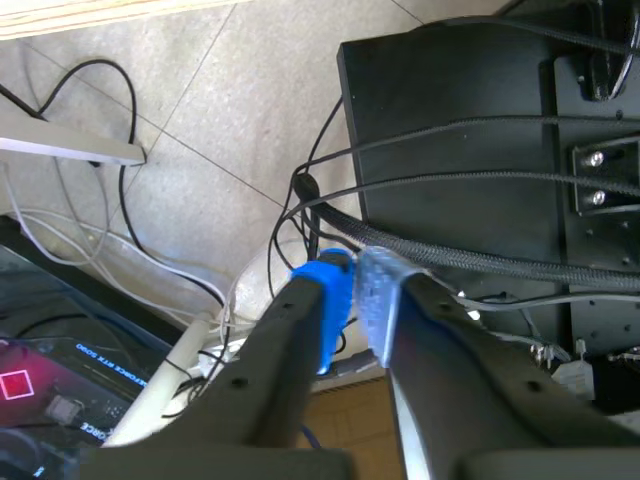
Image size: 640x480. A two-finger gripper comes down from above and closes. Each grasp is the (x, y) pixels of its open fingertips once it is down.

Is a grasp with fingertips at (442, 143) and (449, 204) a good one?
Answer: Yes

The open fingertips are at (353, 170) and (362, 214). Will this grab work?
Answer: No

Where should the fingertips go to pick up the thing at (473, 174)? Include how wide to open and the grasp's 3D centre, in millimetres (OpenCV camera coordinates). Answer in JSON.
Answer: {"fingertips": [[481, 192], [482, 152]], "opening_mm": 26, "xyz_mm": [102, -48, 251]}

